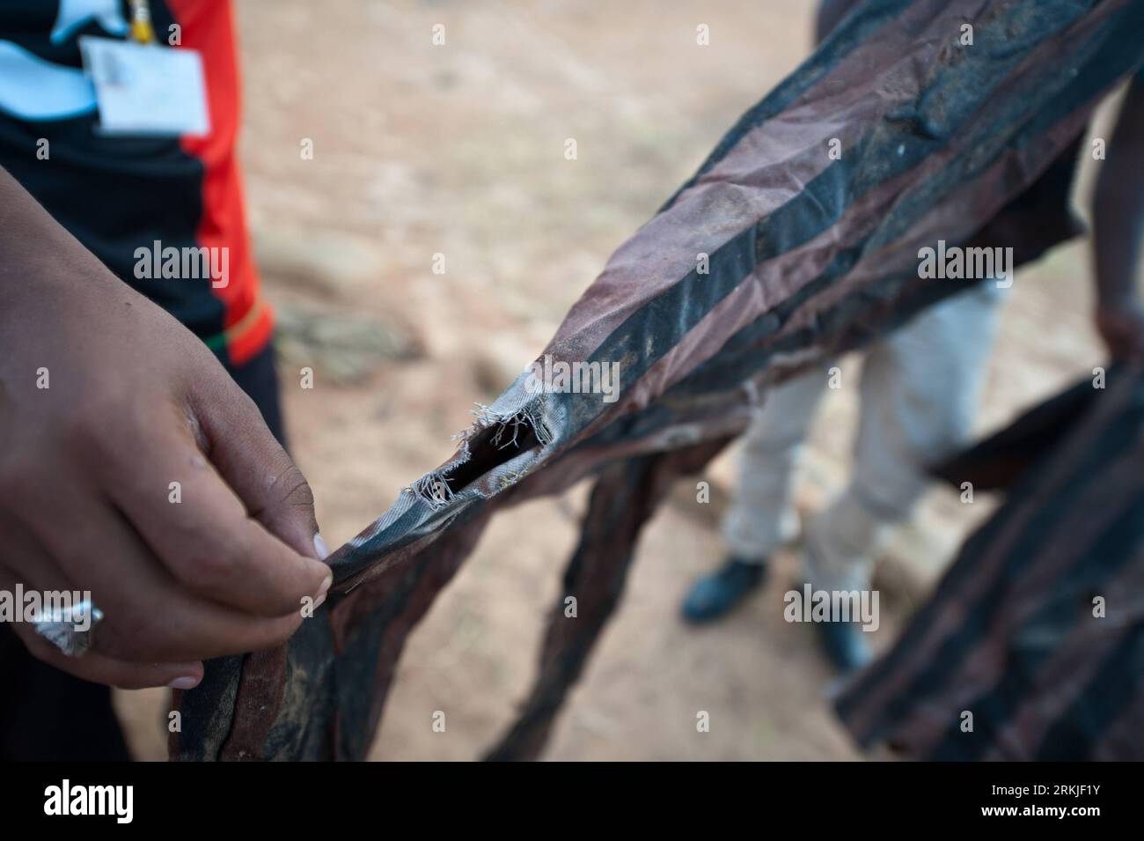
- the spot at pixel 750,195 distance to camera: 61.3 centimeters
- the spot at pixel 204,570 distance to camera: 42.8 centimeters
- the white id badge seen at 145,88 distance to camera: 73.0 centimeters
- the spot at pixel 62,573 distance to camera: 43.0 centimeters
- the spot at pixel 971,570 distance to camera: 103.7 centimeters
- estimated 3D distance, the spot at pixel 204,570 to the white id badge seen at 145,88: 44.8 centimeters
